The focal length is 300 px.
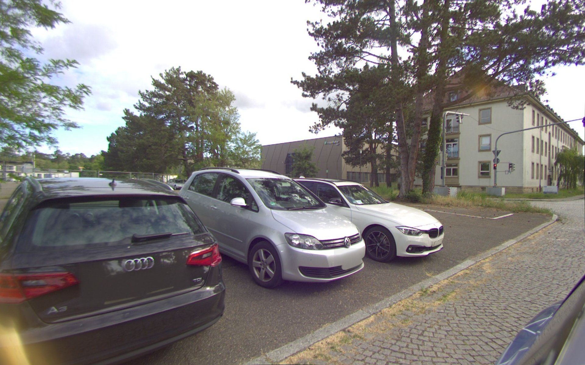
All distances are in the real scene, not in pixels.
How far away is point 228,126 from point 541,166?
44.8 meters

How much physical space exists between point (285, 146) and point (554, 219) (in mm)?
61184

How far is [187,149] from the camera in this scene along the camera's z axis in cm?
4593

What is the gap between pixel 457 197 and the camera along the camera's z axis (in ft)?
61.3

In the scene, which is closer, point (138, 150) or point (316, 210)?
point (316, 210)

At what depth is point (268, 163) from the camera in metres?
76.6

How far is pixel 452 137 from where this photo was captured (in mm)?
46287

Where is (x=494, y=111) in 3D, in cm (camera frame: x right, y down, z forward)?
(2685, -856, 3952)

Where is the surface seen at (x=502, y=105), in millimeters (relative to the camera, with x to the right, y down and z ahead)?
(27471, -9103, 38869)

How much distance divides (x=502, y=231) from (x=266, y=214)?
8.37 meters

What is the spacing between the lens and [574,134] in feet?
210

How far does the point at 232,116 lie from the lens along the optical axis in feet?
138

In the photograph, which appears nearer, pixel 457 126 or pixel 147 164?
pixel 147 164

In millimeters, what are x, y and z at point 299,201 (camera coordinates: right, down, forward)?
(199, 380, 5276)

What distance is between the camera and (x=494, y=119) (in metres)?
39.5

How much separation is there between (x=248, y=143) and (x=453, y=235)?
38576 mm

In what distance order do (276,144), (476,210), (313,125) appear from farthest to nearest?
(276,144) > (313,125) > (476,210)

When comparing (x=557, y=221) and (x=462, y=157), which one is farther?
(x=462, y=157)

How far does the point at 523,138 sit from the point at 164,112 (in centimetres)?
4793

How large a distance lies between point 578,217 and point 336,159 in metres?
47.2

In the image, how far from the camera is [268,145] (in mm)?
76777

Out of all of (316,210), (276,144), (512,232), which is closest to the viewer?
(316,210)

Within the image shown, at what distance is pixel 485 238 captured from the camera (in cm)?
805
